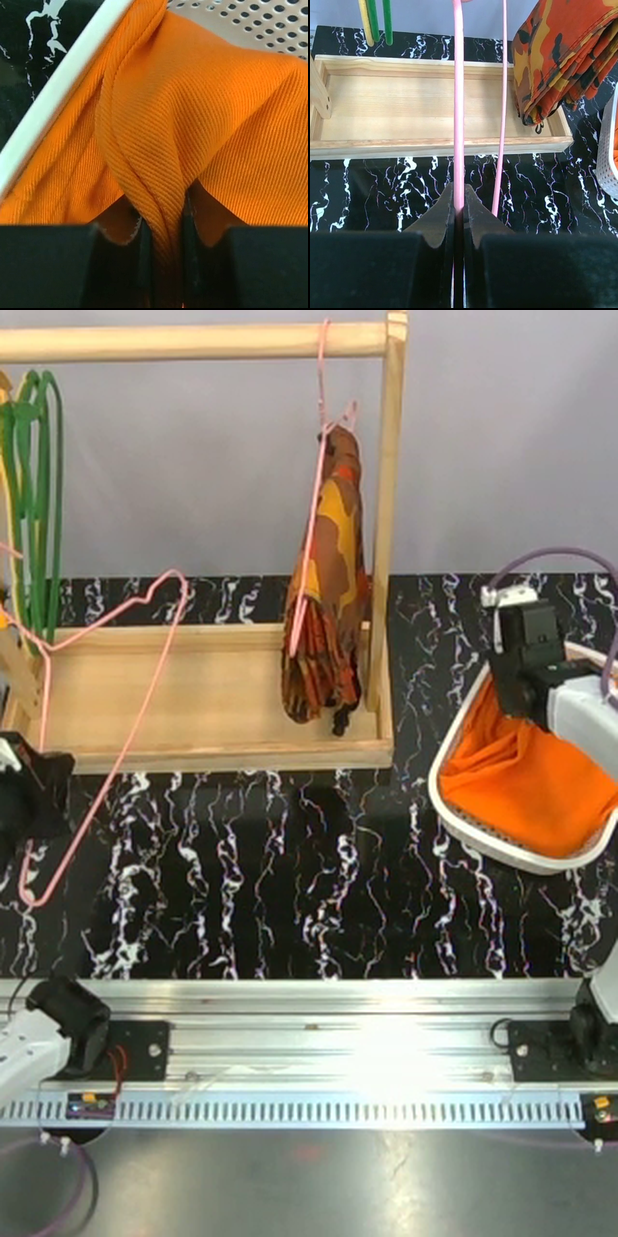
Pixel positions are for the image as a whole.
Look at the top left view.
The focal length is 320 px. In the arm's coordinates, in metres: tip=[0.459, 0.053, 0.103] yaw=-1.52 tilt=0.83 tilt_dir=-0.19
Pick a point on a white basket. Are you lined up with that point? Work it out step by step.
White basket: pixel (296, 6)
Spot straight below the gripper: (138, 147)
Error right in the picture ≈ 0.091 m
Error up in the picture ≈ 0.092 m
Picture right, in the arm's axes = (cos(yaw), sin(yaw)) = (cos(-1.52), sin(-1.52)) = (0.051, -0.999)
Picture up, in the arm's axes = (-sin(yaw), cos(yaw)) = (0.999, 0.051)
Move = error right × picture right + error up × picture up = 0.091 × (0.051, -0.999) + 0.092 × (0.999, 0.051) = (0.097, -0.086) m
Target = tip + move = (0.459, 0.053) + (0.097, -0.086) = (0.556, -0.033) m
Length of the move = √(0.097² + (-0.086)²) = 0.130 m
Lined up (within 0.02 m)? 0.130 ≥ 0.02, so no
